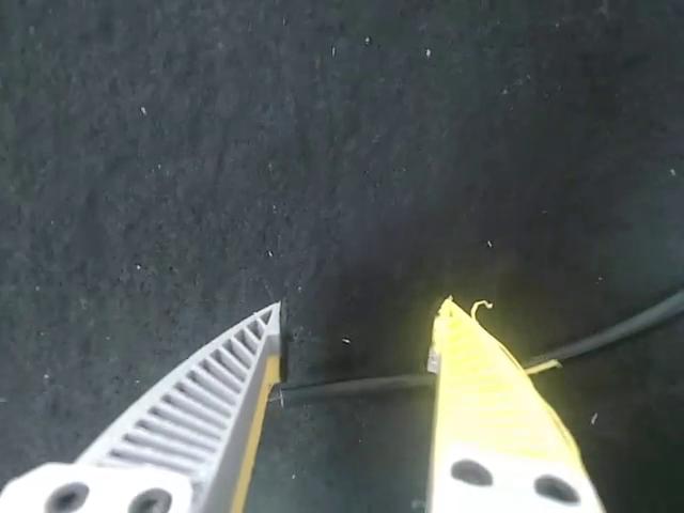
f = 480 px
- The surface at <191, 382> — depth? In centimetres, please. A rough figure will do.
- 9 centimetres
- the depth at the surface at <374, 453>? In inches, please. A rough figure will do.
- 6 inches
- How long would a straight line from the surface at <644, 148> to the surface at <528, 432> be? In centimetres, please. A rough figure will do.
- 11 centimetres
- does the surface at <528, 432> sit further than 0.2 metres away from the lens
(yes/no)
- no
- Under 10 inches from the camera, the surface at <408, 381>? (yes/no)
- yes
